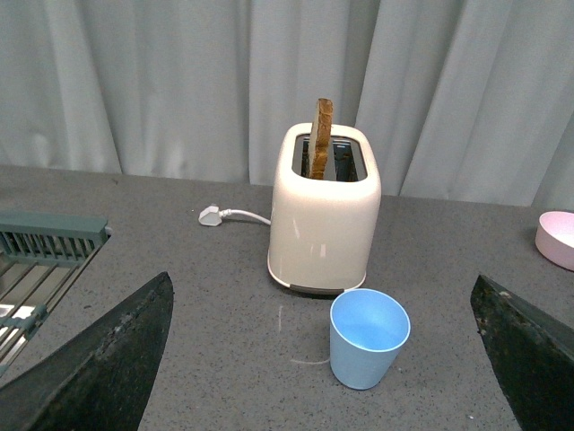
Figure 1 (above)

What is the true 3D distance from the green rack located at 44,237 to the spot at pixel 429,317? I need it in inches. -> 24.1
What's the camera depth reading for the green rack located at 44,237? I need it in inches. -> 23.4
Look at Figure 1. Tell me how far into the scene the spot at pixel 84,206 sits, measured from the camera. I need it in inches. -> 25.2
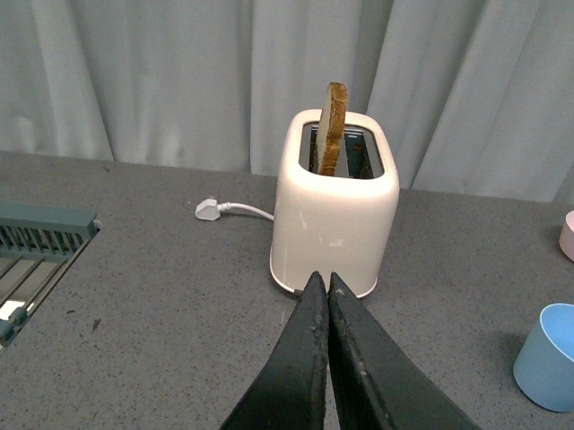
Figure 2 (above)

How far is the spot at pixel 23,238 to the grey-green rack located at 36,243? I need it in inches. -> 0.8
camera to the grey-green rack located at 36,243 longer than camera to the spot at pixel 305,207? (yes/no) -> Yes
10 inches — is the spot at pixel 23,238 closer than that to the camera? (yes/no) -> No
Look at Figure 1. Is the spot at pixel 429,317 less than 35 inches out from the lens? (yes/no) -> Yes
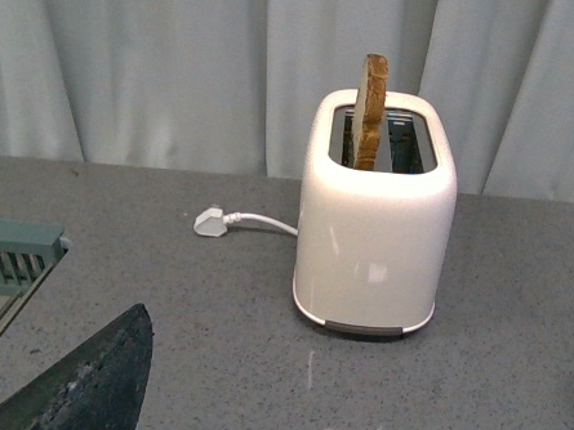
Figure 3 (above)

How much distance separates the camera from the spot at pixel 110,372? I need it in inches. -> 3.2
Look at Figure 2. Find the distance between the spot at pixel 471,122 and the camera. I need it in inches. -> 22.7
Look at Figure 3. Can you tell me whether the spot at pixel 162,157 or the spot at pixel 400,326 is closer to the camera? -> spot at pixel 400,326
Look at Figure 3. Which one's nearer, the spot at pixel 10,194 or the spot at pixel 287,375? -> spot at pixel 287,375
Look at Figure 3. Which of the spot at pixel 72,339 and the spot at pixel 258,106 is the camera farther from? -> spot at pixel 258,106
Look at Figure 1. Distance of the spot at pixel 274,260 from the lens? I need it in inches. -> 18.3
